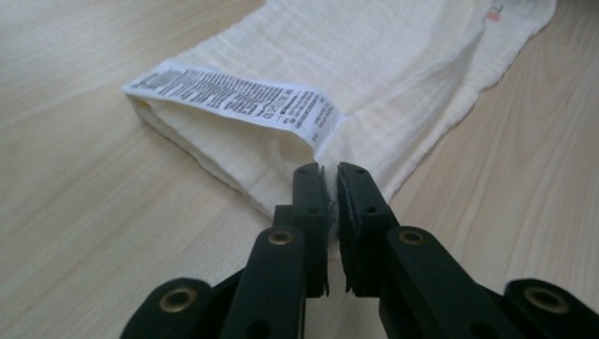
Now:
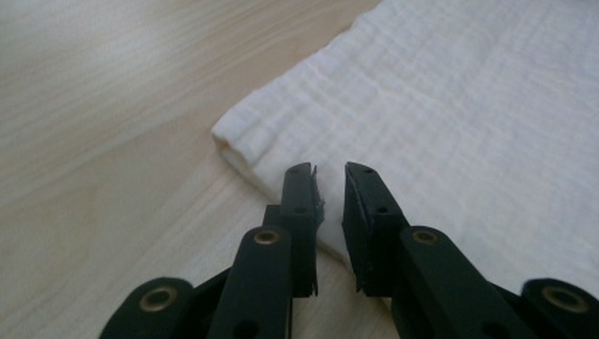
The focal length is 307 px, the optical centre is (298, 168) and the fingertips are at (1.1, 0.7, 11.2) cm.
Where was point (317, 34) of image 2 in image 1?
[235, 15]
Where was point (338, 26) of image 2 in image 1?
[256, 8]
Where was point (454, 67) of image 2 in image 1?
[354, 36]
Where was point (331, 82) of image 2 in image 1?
[239, 50]
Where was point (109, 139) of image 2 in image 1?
[34, 105]
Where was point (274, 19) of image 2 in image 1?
[198, 5]
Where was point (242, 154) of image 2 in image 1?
[158, 112]
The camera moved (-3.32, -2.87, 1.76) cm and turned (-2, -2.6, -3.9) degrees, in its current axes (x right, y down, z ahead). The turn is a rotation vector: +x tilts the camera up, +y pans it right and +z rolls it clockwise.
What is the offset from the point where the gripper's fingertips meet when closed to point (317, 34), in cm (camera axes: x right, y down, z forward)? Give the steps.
Same point in image 1: (235, 15)
Lens distortion: small
Without the rotation = (235, 15) rotated by (2, 2.6, 3.9) degrees = (259, -1)
Disparity in x = 259 - 317 = -58 px
Pixels from centre = 259 - 298 = -39 px
Depth = (focal length · move right - pixels from centre · move ahead) / disparity = (307 · (-3.32) - (-39) · 1.76) / (-58) = (-1019.24 - (-68.64)) / (-58) = -950.6 / (-58) = 16.4 cm
Right of the camera = (x - centre x) · depth / focal length = (317 - 298) · 16.4 / 307 = 1.0 cm
Down from the camera = (y - centre y) · depth / focal length = (34 - 168) · 16.4 / 307 = -7.2 cm
From the fingertips = (right, down, depth) - fingertips = (1.0, -7.2, 16.4) - (1.1, 0.7, 11.2) = (-0.1, -7.9, 5.2) cm
Between the fingers? no
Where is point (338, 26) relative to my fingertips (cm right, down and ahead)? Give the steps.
Same point in image 1: (256, 8)
Lens distortion: small
Without the rotation = (256, 8) rotated by (2, 2.6, 3.9) degrees = (281, -7)
Disparity in x = 281 - 338 = -57 px
Pixels from centre = 281 - 298 = -17 px
Depth = (focal length · move right - pixels from centre · move ahead) / disparity = (307 · (-3.32) - (-17) · 1.76) / (-57) = (-1019.24 - (-29.92)) / (-57) = -989.32 / (-57) = 17.4 cm
Right of the camera ≈ 2.3 cm
Down from the camera ≈ -8.2 cm
From the fingertips = (right, down, depth) - fingertips = (2.3, -8.2, 17.4) - (1.1, 0.7, 11.2) = (1.2, -8.9, 6.2) cm
Between the fingers? no
